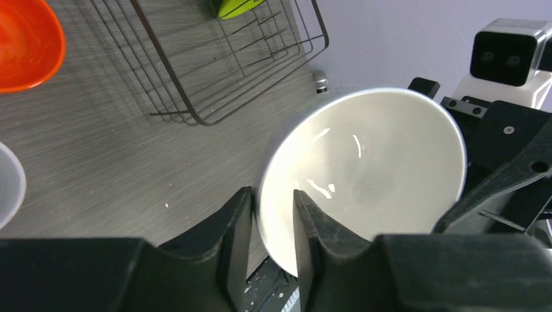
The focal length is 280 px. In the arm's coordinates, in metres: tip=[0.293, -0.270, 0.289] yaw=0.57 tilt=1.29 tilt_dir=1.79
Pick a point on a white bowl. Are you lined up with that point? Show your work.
White bowl: pixel (366, 149)
Going straight down, the gripper lands at: (266, 191)
Error right in the picture ≈ 0.057 m
Error up in the picture ≈ 0.029 m
Picture right, in the arm's axes = (cos(yaw), sin(yaw)) = (cos(0.57), sin(0.57)) = (0.842, 0.540)
Picture up, in the arm's axes = (-sin(yaw), cos(yaw)) = (-0.540, 0.842)
Move = error right * picture right + error up * picture up = 0.057 * (0.842, 0.540) + 0.029 * (-0.540, 0.842) = (0.032, 0.055) m
Target = tip + move = (0.293, -0.270) + (0.032, 0.055) = (0.325, -0.215) m
Length of the move = sqrt(0.032^2 + 0.055^2) = 0.064 m
Lined up (within 0.02 m)? 0.064 >= 0.02, so no
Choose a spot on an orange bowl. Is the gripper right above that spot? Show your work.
Orange bowl: pixel (31, 30)
Going straight down, the gripper lands at: (266, 191)
Error right in the picture ≈ -0.085 m
Error up in the picture ≈ 0.164 m
Picture right, in the arm's axes = (cos(yaw), sin(yaw)) = (cos(0.57), sin(0.57)) = (0.842, 0.540)
Picture up, in the arm's axes = (-sin(yaw), cos(yaw)) = (-0.540, 0.842)
Move = error right * picture right + error up * picture up = -0.085 * (0.842, 0.540) + 0.164 * (-0.540, 0.842) = (-0.160, 0.092) m
Target = tip + move = (0.293, -0.270) + (-0.160, 0.092) = (0.133, -0.178) m
Length of the move = sqrt((-0.160)^2 + 0.092^2) = 0.185 m
Lined up (within 0.02 m)? 0.185 >= 0.02, so no
